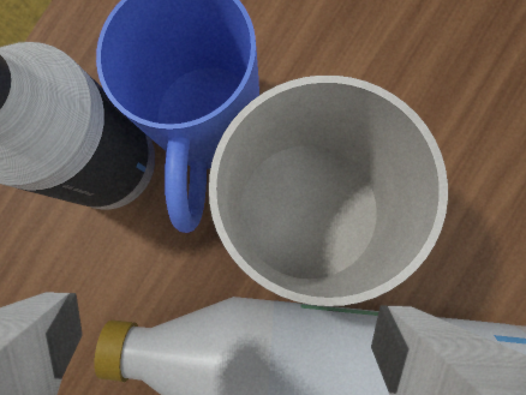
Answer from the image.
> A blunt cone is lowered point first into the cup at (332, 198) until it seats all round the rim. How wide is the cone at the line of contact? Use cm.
8 cm
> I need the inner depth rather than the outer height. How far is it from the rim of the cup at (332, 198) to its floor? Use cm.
9 cm
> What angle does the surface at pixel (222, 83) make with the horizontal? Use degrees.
0 deg
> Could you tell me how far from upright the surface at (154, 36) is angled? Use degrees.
1 deg
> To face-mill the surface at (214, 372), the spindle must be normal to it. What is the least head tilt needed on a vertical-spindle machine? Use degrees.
25 deg
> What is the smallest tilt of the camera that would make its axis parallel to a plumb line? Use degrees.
8 deg
